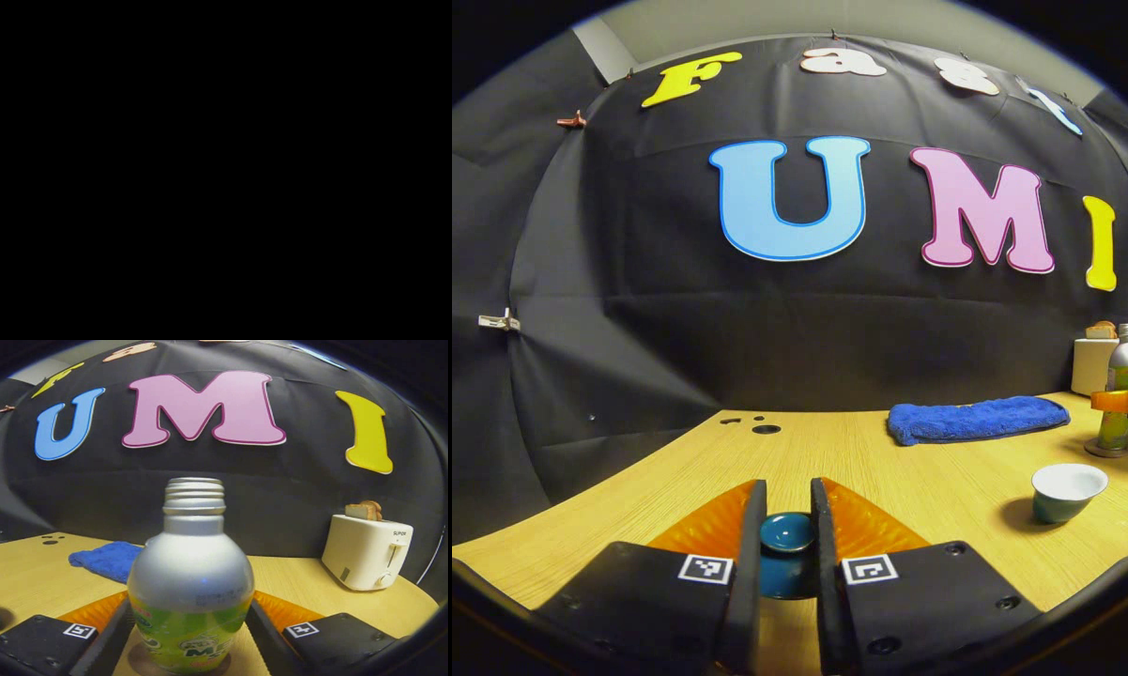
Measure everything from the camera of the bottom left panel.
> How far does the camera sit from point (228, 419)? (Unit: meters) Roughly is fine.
0.38 meters.
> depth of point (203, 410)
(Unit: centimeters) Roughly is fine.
Estimated at 37 centimeters.
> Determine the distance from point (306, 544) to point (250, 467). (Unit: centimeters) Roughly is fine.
I'd say 26 centimeters.
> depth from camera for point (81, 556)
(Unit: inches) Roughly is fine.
It's 12 inches away.
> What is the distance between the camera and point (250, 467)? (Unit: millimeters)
About 401 millimeters.
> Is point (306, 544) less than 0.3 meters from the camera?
nope
